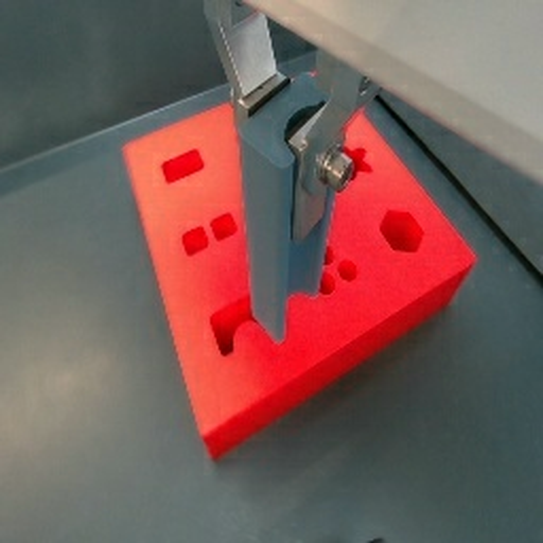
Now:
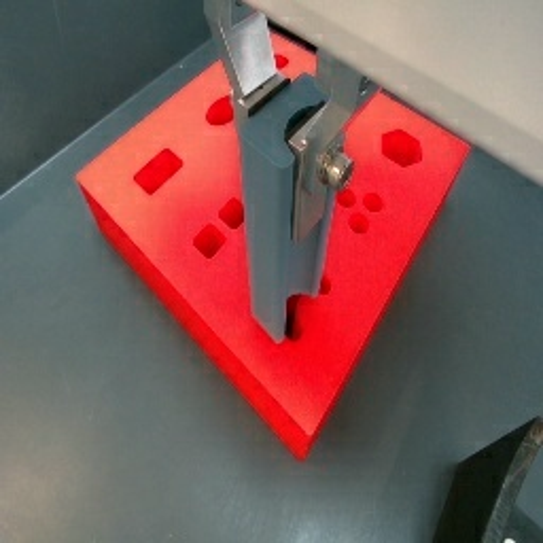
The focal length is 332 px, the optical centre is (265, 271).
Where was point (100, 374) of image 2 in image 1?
[100, 307]
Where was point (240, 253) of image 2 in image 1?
[216, 261]
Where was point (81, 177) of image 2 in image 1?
[125, 149]
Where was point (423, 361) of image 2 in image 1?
[360, 435]
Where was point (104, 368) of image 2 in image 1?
[105, 304]
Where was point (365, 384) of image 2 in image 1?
[298, 426]
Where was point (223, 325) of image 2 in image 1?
[179, 313]
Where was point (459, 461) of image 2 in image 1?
out of view
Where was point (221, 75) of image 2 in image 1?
hidden
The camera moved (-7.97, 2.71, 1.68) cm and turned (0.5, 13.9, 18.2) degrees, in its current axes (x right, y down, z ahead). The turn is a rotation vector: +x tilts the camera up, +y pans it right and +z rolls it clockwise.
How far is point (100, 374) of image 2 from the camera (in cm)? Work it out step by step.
Same point in image 1: (100, 307)
Lens distortion: small, but non-square pixels can throw off triangulation
Estimated depth ≈ 23.7 cm
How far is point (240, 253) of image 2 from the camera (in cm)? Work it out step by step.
Same point in image 1: (216, 261)
Lens distortion: small
Without the rotation = (216, 261) rotated by (-0.5, -13.9, -18.2) degrees = (130, 294)
Disparity in x = 130 − 240 = -110 px
Pixels from centre = 130 − 265 = -135 px
Depth = (focal length × move right − pixels from centre × move ahead) / disparity = (332 × (-7.97) − (-135) × 1.68) / (-110) = (-2646.04 − (-226.8)) / (-110) = -2419.24 / (-110) = 22.0 cm
